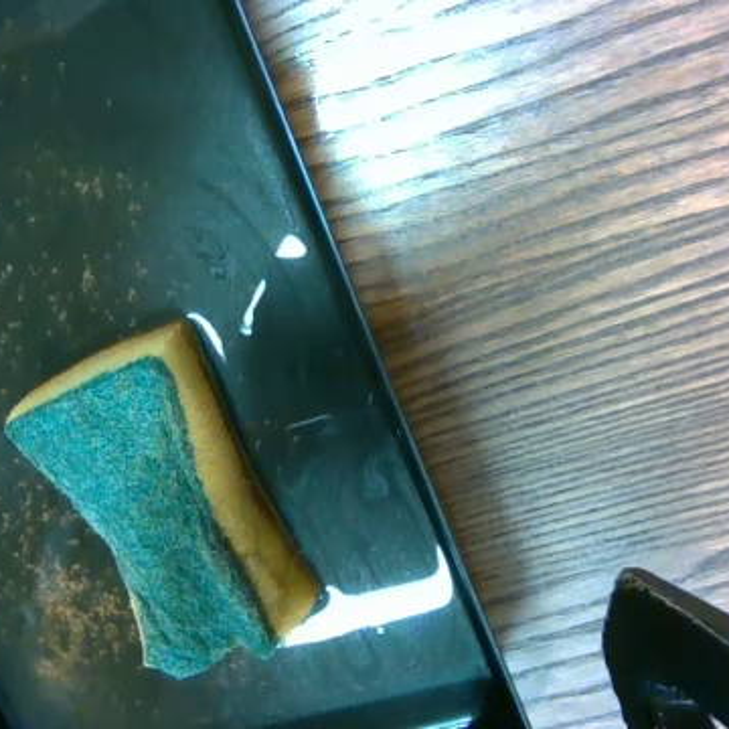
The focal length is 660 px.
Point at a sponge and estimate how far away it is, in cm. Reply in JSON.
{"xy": [120, 428], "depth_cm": 17.1}
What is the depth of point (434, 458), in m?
0.19
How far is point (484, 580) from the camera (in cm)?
19.9
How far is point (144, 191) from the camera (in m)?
0.18
